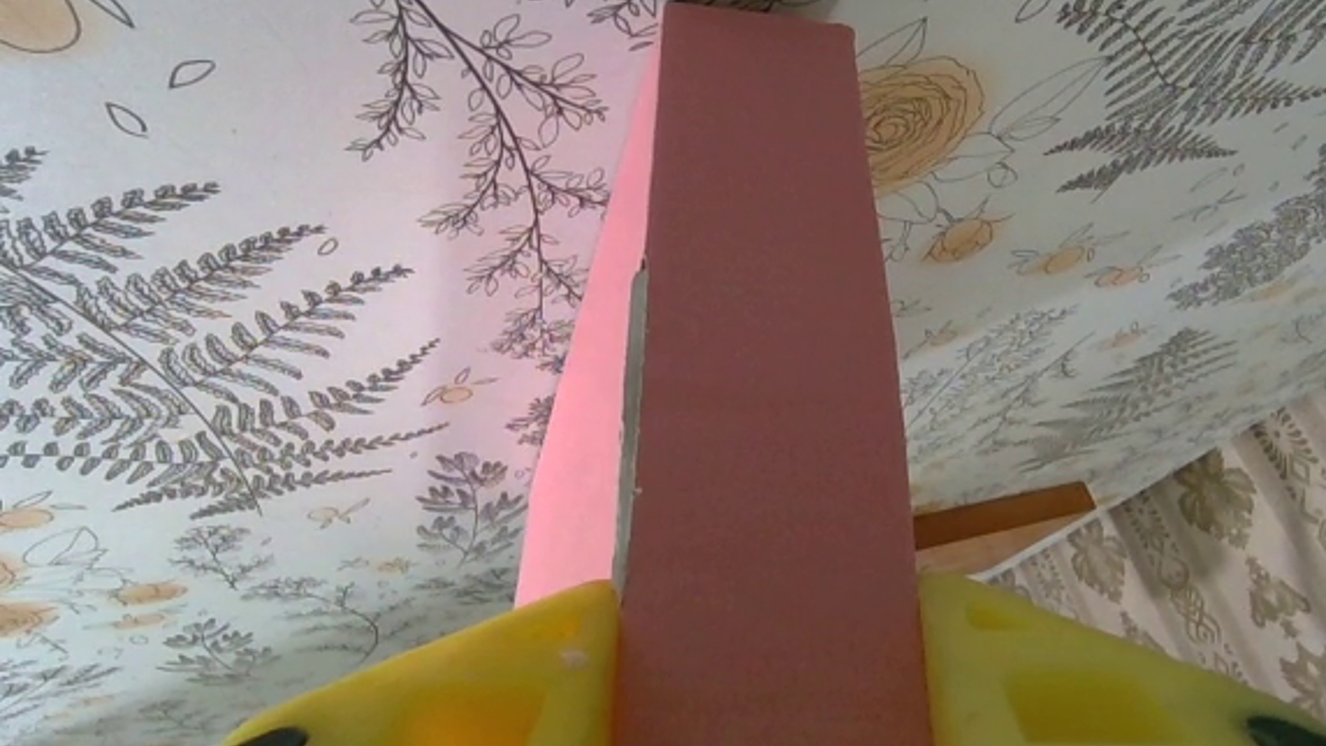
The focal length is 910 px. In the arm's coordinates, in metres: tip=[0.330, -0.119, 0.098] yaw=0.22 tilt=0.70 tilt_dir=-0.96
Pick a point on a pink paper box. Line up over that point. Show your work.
Pink paper box: at (754, 422)
Spot straight below the gripper: (581, 40)
Offset right in the picture ≈ 0.004 m
Offset up in the picture ≈ 0.014 m, after correcting for the viewing angle (in raw pixels, the point is below the landing spot)
Picture right, in the arm's axes = (cos(yaw), sin(yaw)) = (cos(0.22), sin(0.22)) = (0.976, 0.218)
Picture up, in the arm's axes = (-sin(yaw), cos(yaw)) = (-0.218, 0.976)
Move = offset right * picture right + offset up * picture up = 0.004 * (0.976, 0.218) + 0.014 * (-0.218, 0.976) = (0.001, 0.015) m
Target = tip + move = (0.330, -0.119) + (0.001, 0.015) = (0.331, -0.104) m
Length of the move = sqrt(0.001^2 + 0.015^2) = 0.015 m
Lined up before moving (within 0.02 m)? 0.015 < 0.02, so yes
